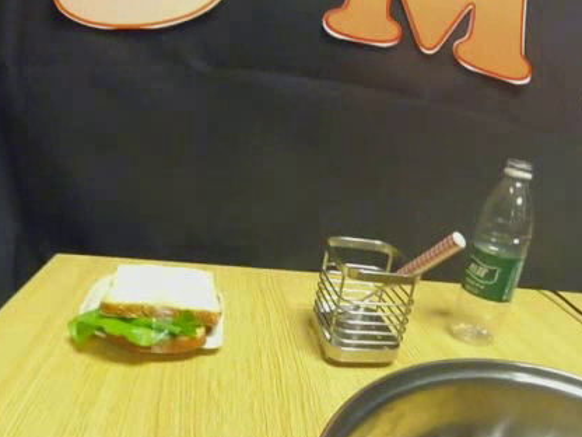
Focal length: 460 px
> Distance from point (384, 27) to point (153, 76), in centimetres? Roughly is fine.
35
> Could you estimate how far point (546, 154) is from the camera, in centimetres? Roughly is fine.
70
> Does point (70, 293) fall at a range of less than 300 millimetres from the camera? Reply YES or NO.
NO.
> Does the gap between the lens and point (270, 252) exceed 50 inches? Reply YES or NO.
NO.
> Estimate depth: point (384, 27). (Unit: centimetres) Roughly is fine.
62
